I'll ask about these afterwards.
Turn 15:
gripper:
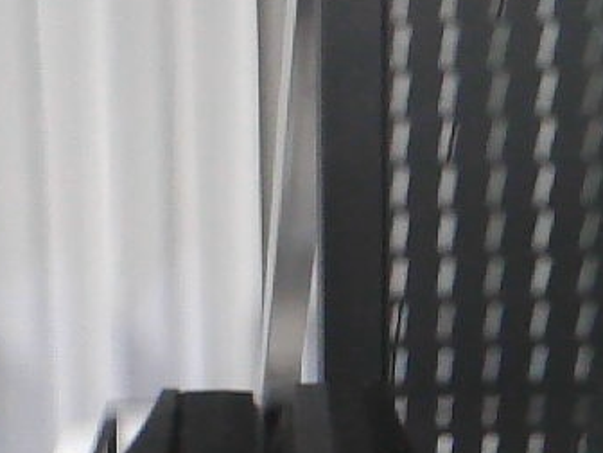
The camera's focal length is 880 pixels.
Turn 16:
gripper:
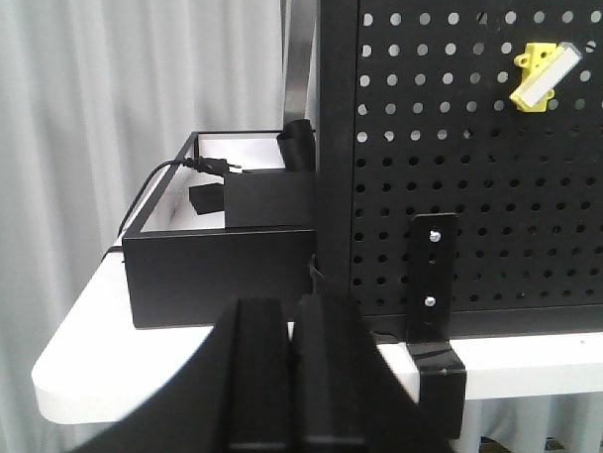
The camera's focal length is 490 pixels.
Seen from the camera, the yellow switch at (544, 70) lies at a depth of 0.27 meters.
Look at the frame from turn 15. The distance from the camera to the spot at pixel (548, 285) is 0.31 meters.
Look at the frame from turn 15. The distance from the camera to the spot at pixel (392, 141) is 0.30 meters.
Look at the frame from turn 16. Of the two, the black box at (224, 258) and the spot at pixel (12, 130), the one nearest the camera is the black box at (224, 258).
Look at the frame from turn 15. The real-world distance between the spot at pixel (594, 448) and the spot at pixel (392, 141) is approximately 0.13 meters.
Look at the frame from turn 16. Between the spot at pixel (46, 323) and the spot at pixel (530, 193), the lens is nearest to the spot at pixel (530, 193).
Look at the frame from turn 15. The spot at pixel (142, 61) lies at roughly 0.96 meters from the camera.
